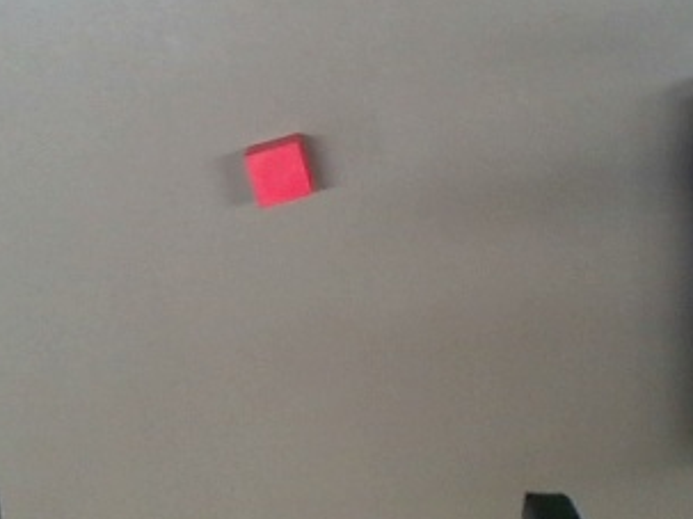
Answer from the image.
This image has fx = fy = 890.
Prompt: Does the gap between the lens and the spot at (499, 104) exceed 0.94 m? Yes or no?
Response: no

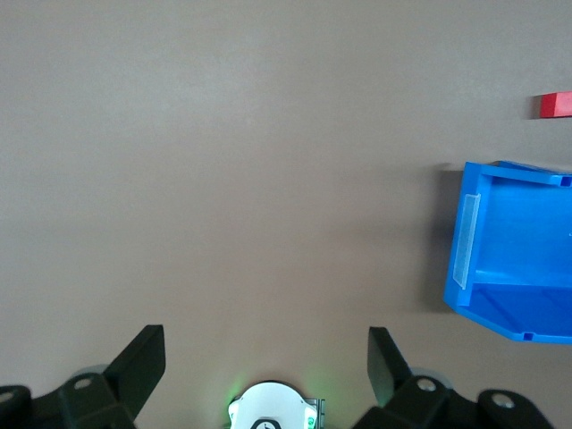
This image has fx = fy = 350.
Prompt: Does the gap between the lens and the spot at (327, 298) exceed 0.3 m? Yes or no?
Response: yes

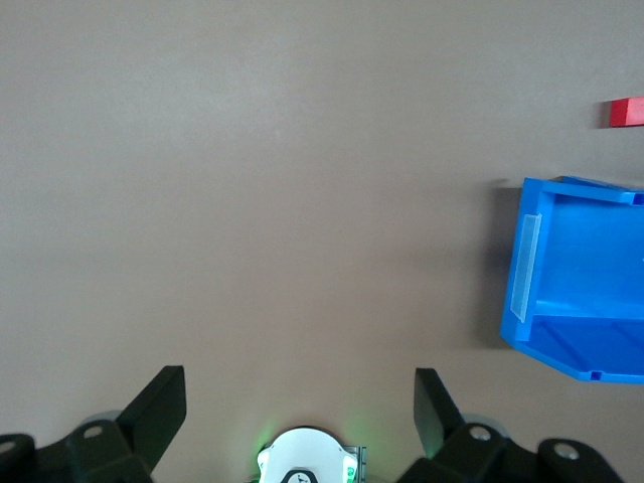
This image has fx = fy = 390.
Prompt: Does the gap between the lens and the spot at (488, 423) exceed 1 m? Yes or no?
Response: no

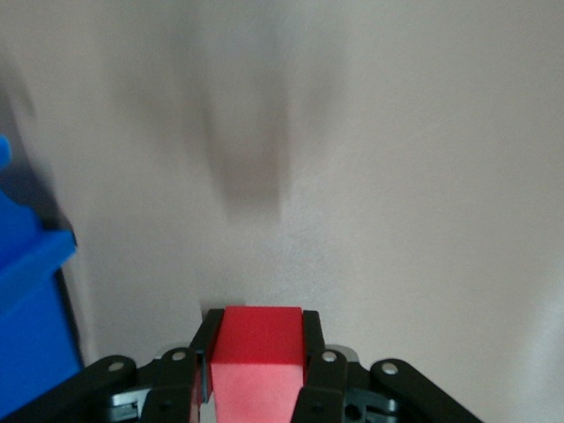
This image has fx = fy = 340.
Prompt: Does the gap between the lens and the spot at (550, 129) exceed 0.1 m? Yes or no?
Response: yes

